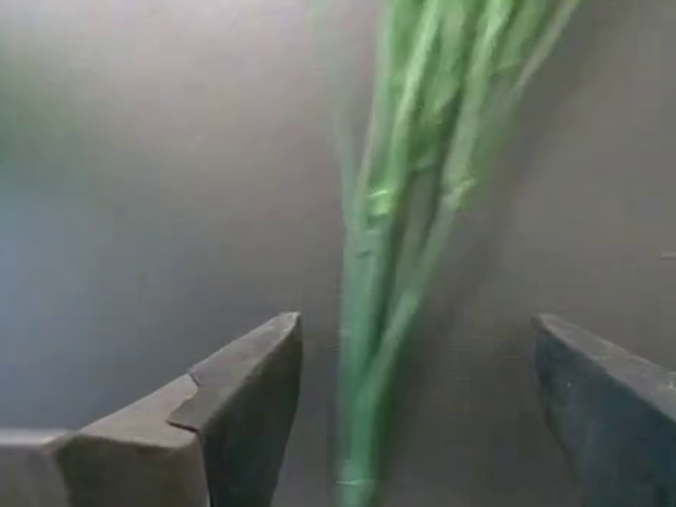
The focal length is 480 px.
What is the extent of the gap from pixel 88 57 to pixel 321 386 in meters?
0.12

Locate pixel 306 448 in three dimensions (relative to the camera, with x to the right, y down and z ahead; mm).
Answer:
(-8, 48, 121)

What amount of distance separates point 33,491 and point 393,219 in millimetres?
95

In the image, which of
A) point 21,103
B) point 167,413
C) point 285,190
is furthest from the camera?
point 21,103

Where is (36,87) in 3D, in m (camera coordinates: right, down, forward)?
(-0.091, -0.050, 0.153)

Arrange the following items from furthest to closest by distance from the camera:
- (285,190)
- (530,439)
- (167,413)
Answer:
(285,190)
(530,439)
(167,413)

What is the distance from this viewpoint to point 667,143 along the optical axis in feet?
0.38

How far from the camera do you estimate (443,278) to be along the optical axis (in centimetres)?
12.1

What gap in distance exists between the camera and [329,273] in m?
0.13

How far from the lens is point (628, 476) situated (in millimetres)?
67

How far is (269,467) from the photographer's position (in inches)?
3.36

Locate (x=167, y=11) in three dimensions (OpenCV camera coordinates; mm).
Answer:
(-51, -73, 150)

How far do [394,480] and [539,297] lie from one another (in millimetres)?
57

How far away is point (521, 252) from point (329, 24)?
8.4 cm

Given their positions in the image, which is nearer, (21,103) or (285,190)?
(285,190)

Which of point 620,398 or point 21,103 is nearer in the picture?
point 620,398

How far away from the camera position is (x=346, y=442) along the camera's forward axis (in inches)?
4.69

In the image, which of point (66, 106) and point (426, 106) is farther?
point (66, 106)

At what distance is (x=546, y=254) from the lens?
0.12 meters

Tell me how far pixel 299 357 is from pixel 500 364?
50 mm

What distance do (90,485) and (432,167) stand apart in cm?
10.2

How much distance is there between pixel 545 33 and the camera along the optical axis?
0.13 meters

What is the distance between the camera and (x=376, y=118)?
129 mm
